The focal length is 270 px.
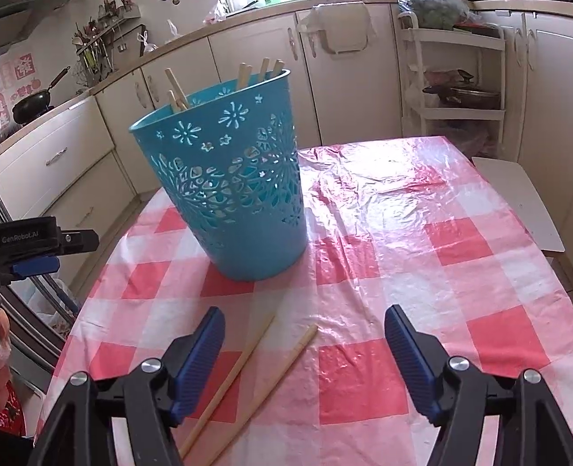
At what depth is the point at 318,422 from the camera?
5.25 inches

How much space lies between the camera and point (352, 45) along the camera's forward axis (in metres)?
0.766

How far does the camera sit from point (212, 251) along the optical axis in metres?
0.226

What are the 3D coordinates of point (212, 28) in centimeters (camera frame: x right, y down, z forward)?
(-31.8, -83.5, 85.3)

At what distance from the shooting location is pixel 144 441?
0.044m

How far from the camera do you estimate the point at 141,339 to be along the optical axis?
0.698 feet

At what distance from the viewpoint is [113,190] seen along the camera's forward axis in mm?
1264

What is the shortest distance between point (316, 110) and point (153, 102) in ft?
2.533

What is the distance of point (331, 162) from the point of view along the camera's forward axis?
0.379 meters

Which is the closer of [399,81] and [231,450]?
[231,450]

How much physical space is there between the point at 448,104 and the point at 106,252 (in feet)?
5.398

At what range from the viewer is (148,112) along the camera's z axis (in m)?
1.111

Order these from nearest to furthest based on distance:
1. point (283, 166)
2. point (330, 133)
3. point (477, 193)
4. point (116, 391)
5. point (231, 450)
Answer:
point (116, 391)
point (231, 450)
point (283, 166)
point (477, 193)
point (330, 133)

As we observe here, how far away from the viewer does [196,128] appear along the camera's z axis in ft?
0.471

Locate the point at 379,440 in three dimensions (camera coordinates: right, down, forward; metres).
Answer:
(0.051, 0.118, 0.114)

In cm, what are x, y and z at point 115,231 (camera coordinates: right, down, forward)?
(-94.6, -1.9, 128.1)

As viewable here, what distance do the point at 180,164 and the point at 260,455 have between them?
0.616 feet

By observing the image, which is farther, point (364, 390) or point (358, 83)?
point (358, 83)

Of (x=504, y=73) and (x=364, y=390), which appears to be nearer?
(x=364, y=390)

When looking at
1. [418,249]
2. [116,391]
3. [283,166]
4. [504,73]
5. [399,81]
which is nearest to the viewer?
[116,391]

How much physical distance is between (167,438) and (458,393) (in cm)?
7.8

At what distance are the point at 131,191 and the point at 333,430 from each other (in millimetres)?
1643

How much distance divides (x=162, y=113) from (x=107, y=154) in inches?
53.05
